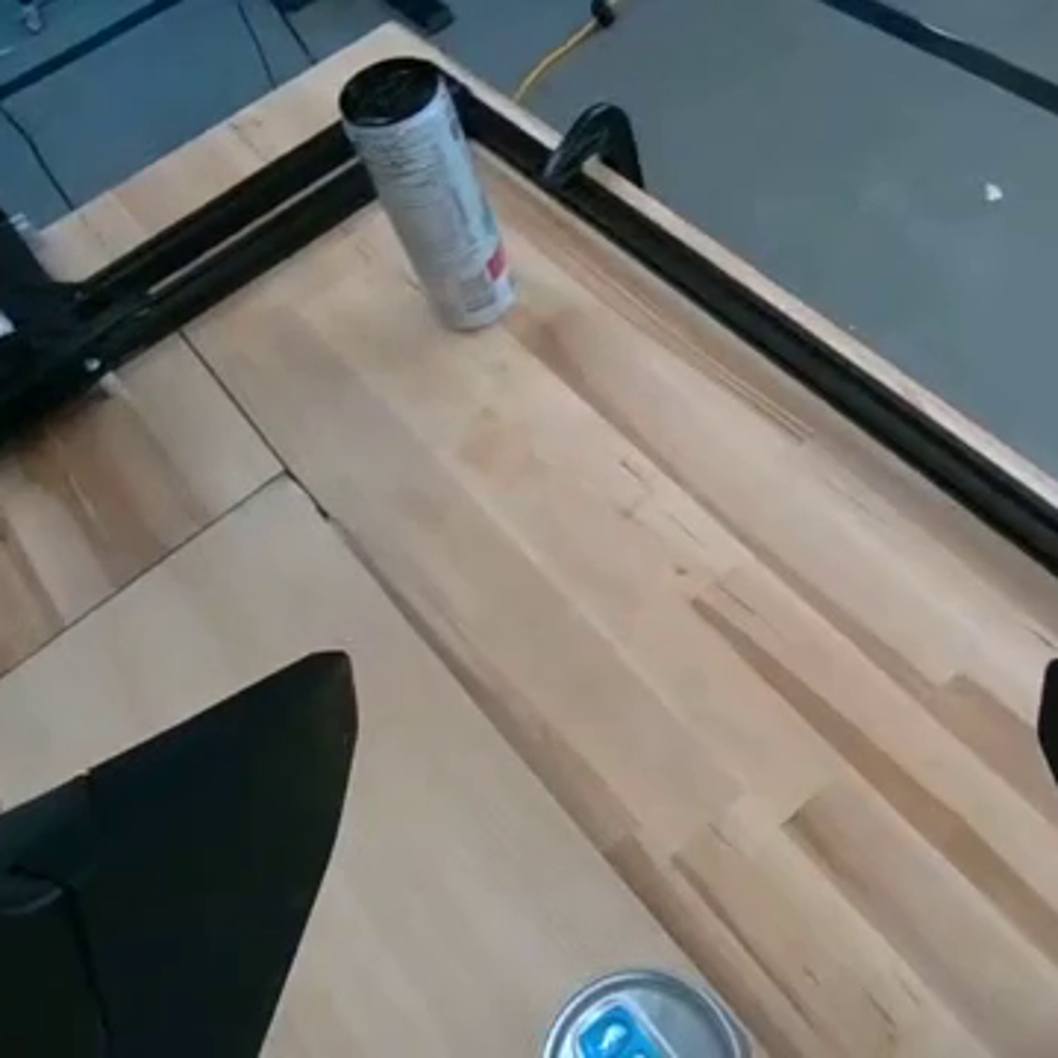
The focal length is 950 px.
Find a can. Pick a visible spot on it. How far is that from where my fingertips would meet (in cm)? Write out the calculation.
Where the fingertips would meet: at (724, 692), depth ~ 10.9 cm
Can: at (395, 98), depth ~ 49.3 cm
Forward = object depth - fingertip depth = 49.3 - 10.9 = 38.4 cm
Right of the fingertips ~ -13.4 cm
Down from the fingertips ~ -24.4 cm
Straight-line distance = sqrt(forward**2 + right**2 + down**2) = sqrt(38.4**2 + (-13.4)**2 + (-24.4)**2) = 47.4 cm
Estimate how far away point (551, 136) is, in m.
0.684
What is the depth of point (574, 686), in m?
0.478
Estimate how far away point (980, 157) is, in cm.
185.8
